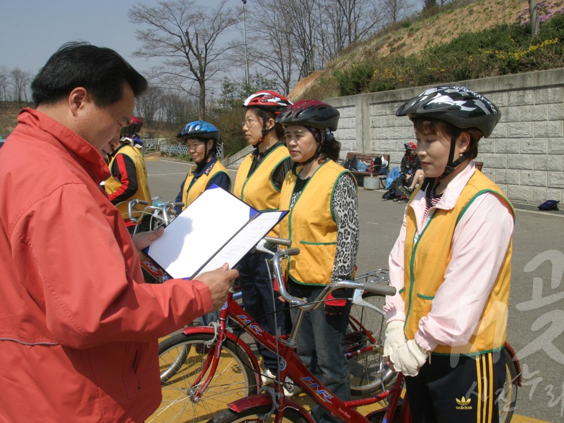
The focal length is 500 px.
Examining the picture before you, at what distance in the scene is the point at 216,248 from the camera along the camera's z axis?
205 cm

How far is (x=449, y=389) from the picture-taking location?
6.75ft

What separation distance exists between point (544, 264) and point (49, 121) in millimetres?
6815

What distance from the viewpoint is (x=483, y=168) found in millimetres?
12320

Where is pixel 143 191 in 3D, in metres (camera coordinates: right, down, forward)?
(-1.55, -0.22, 5.57)

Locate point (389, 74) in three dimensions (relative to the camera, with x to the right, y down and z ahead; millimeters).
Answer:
(3446, -4377, 16048)

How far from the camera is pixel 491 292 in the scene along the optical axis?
6.55ft

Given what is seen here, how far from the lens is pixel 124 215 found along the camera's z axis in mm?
5122

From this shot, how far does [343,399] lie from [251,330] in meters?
0.71

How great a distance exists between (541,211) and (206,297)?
1058 centimetres

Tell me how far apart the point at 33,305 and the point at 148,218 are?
13.5ft

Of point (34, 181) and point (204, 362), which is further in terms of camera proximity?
point (204, 362)

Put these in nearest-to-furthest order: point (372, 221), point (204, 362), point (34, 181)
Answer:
point (34, 181)
point (204, 362)
point (372, 221)

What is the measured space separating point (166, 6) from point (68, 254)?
36.0 meters

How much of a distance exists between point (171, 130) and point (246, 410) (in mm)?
45576

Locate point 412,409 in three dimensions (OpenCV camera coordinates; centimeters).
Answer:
(60, 91, 230)

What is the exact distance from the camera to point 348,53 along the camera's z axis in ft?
90.1

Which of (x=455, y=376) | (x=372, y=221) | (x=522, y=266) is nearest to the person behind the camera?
(x=455, y=376)

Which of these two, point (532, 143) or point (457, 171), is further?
point (532, 143)

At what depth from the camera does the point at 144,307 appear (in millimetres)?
1469

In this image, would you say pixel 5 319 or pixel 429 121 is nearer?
pixel 5 319

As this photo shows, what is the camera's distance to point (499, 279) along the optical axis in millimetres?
1999

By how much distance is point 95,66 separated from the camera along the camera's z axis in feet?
5.23
